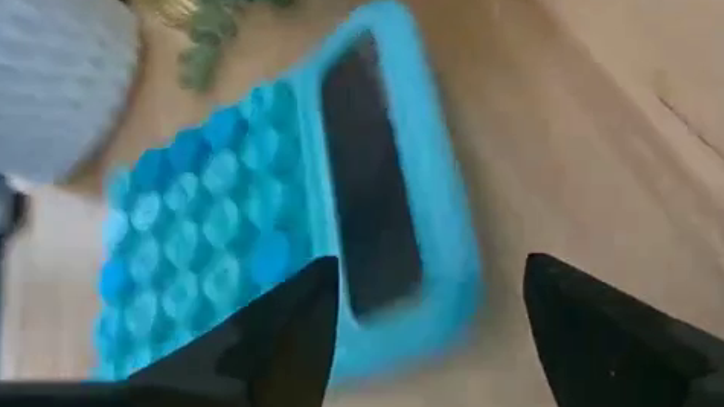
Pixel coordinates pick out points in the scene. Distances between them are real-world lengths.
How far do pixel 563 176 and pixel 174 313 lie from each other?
0.123 meters

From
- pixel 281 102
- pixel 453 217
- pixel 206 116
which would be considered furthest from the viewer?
pixel 206 116

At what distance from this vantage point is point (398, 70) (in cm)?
13.4

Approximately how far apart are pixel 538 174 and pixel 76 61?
228 millimetres

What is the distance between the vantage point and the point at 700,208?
107mm

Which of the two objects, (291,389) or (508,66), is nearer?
(291,389)

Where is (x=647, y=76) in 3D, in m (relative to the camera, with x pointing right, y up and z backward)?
(0.074, 0.033, -0.123)

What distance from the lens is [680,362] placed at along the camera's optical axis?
0.192ft

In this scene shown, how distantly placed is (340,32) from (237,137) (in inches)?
1.90

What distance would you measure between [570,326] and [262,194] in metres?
0.098

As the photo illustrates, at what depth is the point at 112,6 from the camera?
0.871 ft

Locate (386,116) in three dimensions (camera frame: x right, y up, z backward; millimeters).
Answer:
(7, 24, -134)

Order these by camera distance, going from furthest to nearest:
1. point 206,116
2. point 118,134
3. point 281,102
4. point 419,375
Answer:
1. point 118,134
2. point 206,116
3. point 281,102
4. point 419,375

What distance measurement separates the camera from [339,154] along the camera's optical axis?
0.142 m

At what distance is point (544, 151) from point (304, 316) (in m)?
0.088

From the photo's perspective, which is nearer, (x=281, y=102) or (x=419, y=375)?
(x=419, y=375)

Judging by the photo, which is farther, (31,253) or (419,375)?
(31,253)

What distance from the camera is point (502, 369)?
0.402 feet

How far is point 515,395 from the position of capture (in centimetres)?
11.9

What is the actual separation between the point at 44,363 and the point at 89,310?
0.035m

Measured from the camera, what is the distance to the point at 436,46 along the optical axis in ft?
0.545

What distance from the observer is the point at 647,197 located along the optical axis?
11.5cm

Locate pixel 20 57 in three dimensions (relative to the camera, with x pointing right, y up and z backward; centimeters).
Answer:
(-15.4, 6.6, -23.2)
